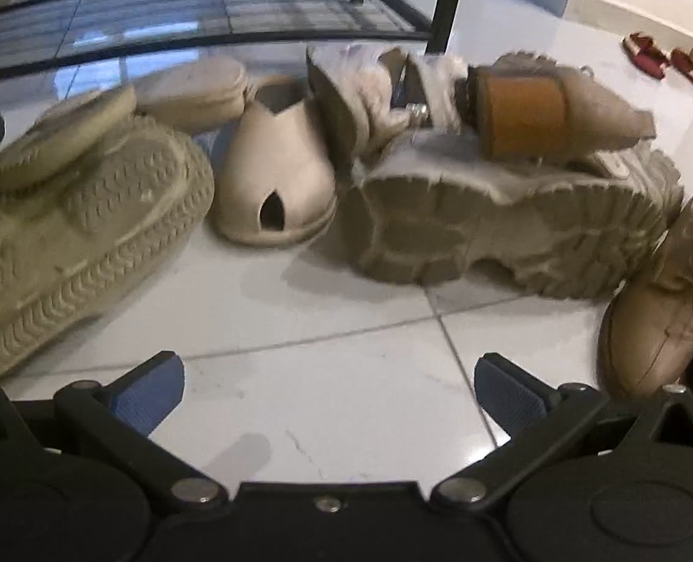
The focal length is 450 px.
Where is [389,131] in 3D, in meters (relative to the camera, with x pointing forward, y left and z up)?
(0.335, -0.033, 0.114)

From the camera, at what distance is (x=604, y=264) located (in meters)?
0.315

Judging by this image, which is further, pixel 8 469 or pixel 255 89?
pixel 255 89

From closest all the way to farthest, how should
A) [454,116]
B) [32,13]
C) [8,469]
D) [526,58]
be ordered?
[8,469]
[454,116]
[526,58]
[32,13]

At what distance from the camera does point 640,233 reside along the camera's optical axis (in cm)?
29.5

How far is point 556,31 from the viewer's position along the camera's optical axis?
895 mm

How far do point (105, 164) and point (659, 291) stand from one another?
1.365 feet

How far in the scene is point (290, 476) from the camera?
23.6 centimetres

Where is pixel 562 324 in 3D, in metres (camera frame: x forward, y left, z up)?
(0.329, -0.169, -0.036)

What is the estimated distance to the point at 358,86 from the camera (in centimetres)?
33.7

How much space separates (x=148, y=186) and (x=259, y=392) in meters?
0.153

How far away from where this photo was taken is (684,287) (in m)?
0.282

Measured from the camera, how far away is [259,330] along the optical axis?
29.2cm

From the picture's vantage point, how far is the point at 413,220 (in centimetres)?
28.9

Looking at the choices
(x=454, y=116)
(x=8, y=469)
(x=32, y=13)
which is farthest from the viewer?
(x=32, y=13)

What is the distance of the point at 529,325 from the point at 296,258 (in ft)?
0.595

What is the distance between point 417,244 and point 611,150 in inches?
6.12

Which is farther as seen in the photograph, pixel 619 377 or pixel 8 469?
pixel 619 377

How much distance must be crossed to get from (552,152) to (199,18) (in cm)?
59.6

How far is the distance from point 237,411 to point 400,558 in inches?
8.83

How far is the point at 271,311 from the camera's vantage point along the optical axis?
0.303 m

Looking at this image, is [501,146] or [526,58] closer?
[501,146]

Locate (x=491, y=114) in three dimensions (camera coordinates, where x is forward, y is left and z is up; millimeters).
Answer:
(265, -92, 104)
